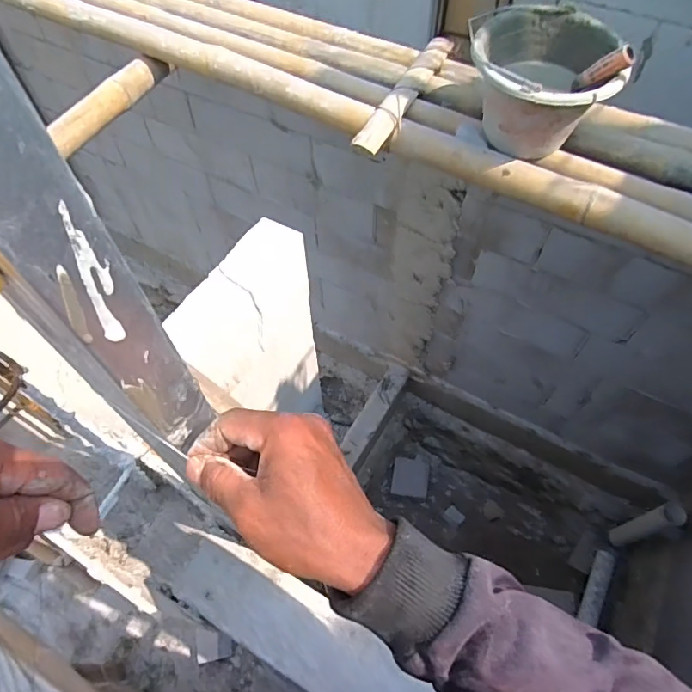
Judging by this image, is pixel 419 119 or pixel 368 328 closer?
pixel 419 119

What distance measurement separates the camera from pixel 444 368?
2503mm

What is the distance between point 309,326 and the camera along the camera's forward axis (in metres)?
1.273

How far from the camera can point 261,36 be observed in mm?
1230

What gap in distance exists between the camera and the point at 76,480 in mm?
268

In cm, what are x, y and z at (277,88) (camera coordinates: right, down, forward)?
(-15.1, -56.6, 110.1)

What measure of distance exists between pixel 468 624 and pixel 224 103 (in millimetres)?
2215

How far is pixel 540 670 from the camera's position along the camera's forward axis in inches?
9.26

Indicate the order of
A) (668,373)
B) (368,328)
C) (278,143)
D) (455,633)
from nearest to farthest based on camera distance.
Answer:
1. (455,633)
2. (668,373)
3. (278,143)
4. (368,328)

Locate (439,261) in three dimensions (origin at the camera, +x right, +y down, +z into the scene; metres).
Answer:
(0.381, -0.341, 2.016)

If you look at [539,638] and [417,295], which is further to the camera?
[417,295]

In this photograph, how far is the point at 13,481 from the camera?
240 mm

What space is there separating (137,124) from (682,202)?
7.810 ft

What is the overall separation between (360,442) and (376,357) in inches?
19.90

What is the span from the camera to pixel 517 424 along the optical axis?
242.8cm

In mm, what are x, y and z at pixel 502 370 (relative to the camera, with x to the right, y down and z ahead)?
(719, 112, 2269)

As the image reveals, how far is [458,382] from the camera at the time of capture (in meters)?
2.521

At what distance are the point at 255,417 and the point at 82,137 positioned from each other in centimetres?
112.8

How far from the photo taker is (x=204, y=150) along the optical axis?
93.37 inches

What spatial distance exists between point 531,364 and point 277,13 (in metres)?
1.616

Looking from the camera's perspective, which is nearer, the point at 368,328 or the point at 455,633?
the point at 455,633

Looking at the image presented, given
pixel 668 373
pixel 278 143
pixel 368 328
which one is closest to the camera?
pixel 668 373

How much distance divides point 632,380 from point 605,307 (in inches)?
15.13
